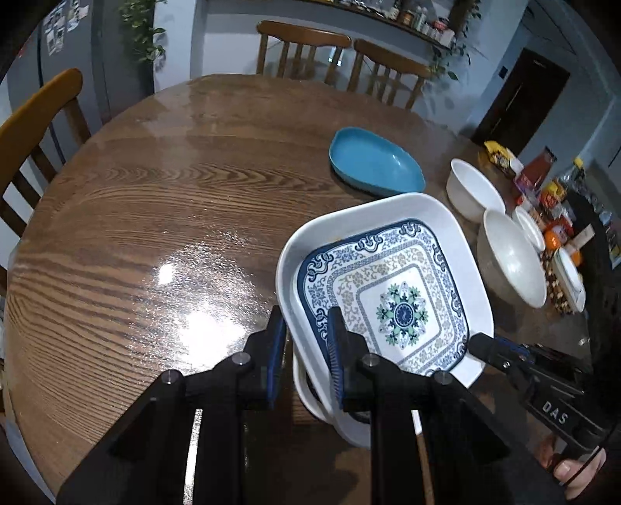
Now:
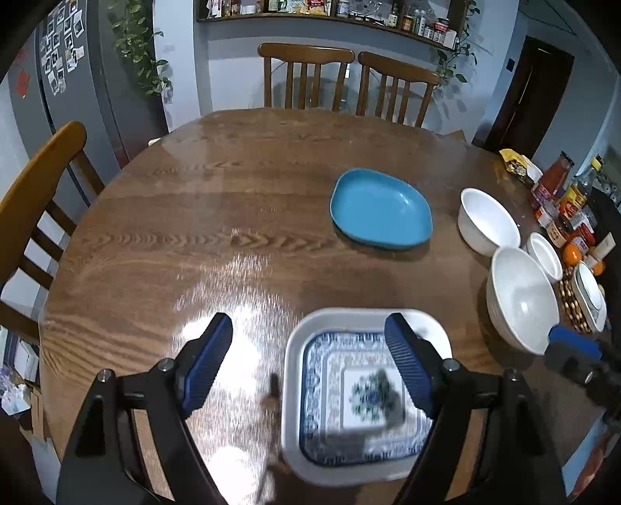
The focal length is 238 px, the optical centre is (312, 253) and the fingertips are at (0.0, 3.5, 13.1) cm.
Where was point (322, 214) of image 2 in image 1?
[319, 162]
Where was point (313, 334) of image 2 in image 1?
[303, 262]
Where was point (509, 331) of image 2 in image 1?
[505, 282]
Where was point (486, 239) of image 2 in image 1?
[475, 202]
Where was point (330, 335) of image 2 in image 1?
[323, 255]
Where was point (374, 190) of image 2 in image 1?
[370, 147]
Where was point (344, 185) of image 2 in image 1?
[342, 137]
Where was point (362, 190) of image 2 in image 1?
[359, 145]
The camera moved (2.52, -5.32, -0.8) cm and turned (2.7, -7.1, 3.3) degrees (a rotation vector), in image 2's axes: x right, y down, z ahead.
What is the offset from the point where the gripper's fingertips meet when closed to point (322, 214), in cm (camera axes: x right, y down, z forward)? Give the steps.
In image 1: (319, 162)
Lens distortion: too large to triangulate
Depth by eye ≈ 29.5 cm
Right of the camera ≈ 1.3 cm
Down from the camera ≈ -5.0 cm
Offset = (right, down, depth) - fingertips = (1.3, -5.0, 29.5) - (0.0, 3.5, 13.1) = (1.3, -8.5, 16.4) cm
Would the fingertips close on that exact spot? no
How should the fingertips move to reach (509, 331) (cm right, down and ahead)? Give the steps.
In image 1: (505, 282)
Lens distortion: too large to triangulate
Depth by eye ≈ 16.6 cm
Right of the camera ≈ 19.6 cm
Down from the camera ≈ 7.8 cm
Offset = (right, down, depth) - fingertips = (19.6, 7.8, 16.6) - (0.0, 3.5, 13.1) = (19.6, 4.3, 3.5) cm
Would the fingertips close on that exact spot? no
